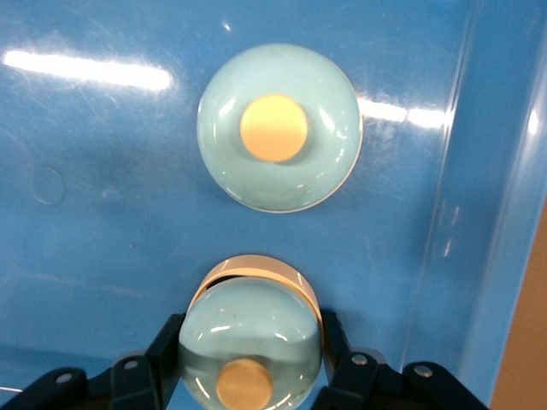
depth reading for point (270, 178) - 10.5 centimeters
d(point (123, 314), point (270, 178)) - 10.7 centimeters
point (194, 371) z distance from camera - 12.0 centimeters
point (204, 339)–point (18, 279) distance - 10.4 centimeters
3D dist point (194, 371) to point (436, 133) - 13.1 centimeters
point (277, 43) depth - 13.1 centimeters
